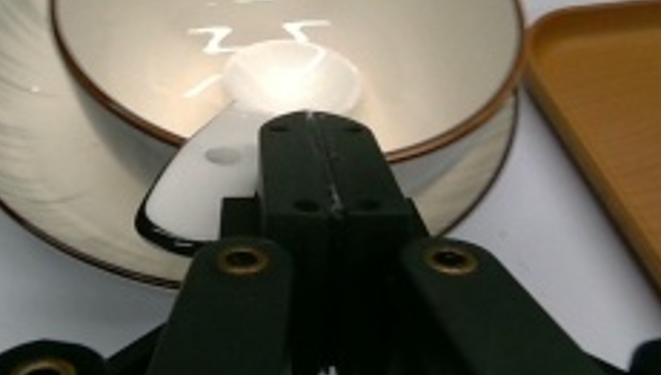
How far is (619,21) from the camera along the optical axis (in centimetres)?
26.8

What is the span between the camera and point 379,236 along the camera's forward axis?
83mm

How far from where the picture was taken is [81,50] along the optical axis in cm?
14.7

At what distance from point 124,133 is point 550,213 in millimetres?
145

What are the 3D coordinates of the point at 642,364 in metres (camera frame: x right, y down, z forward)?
(0.030, 0.017, 0.064)

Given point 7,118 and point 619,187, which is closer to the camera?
point 7,118

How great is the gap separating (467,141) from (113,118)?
7.5 cm

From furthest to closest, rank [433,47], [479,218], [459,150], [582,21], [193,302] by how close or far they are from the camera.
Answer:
[582,21]
[479,218]
[433,47]
[459,150]
[193,302]

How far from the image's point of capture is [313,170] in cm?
9.5

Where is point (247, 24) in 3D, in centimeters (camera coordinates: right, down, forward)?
(-2.6, -5.1, 19.0)

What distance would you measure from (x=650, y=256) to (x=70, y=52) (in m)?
0.17

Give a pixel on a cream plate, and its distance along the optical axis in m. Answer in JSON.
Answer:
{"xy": [12, 130], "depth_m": 0.186}

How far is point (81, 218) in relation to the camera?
17.3cm

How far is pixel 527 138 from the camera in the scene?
232mm

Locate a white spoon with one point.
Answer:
[193,190]

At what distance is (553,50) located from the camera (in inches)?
10.16

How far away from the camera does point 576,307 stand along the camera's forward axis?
19.2cm

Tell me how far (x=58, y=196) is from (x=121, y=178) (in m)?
0.02

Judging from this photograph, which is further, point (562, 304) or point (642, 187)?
point (642, 187)
